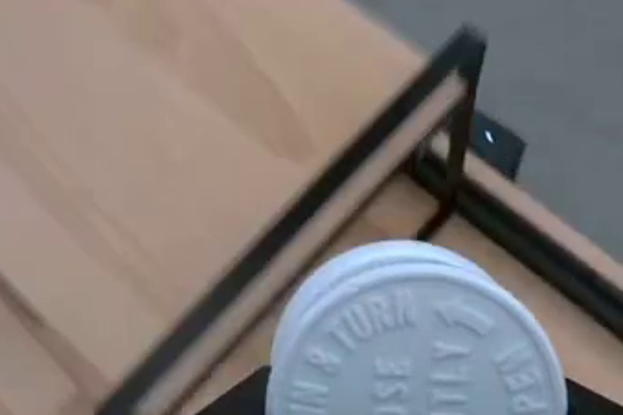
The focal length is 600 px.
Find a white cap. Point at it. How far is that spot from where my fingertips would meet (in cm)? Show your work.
Where the fingertips would meet: pixel (412, 388), depth ≈ 10.9 cm
White cap: pixel (418, 401), depth ≈ 8.4 cm
Forward = object depth - fingertip depth = 8.4 - 10.9 = -2.5 cm
Right of the fingertips ≈ -0.2 cm
Down from the fingertips ≈ -0.2 cm
Straight-line distance = √(forward² + right² + down²) = √((-2.5)² + (-0.2)² + (-0.2)²) = 2.5 cm
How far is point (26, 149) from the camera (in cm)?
27.2
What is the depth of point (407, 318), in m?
0.083
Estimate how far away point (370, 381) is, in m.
0.084
